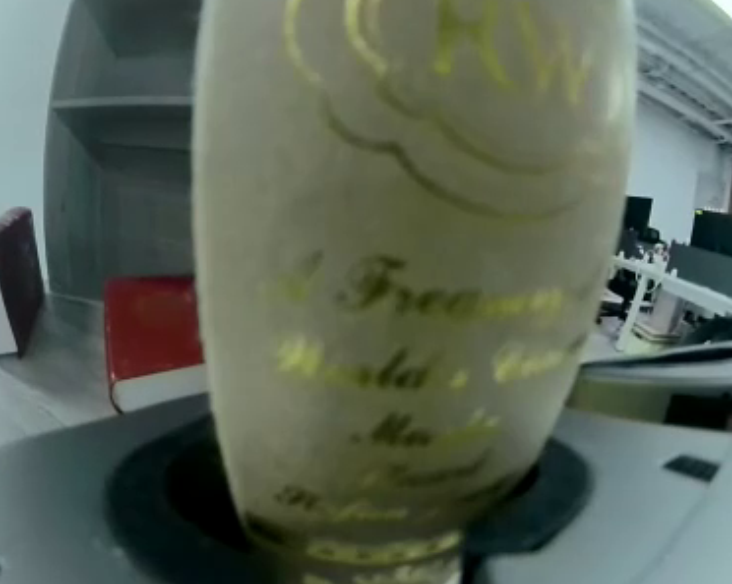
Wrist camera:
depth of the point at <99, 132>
355 millimetres
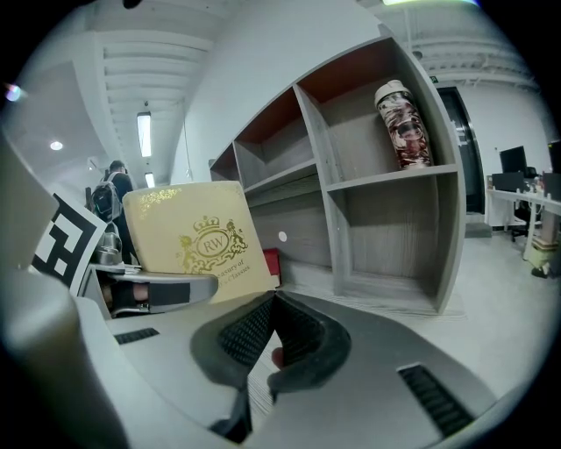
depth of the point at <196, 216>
139 millimetres
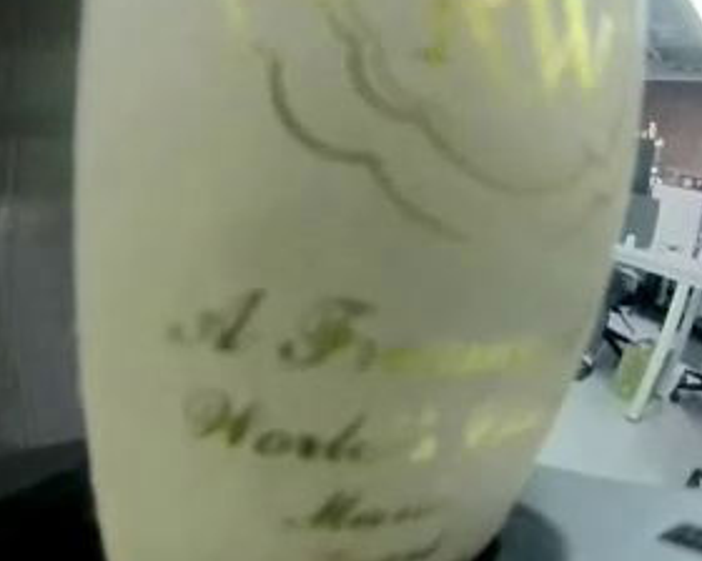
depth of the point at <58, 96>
113 millimetres
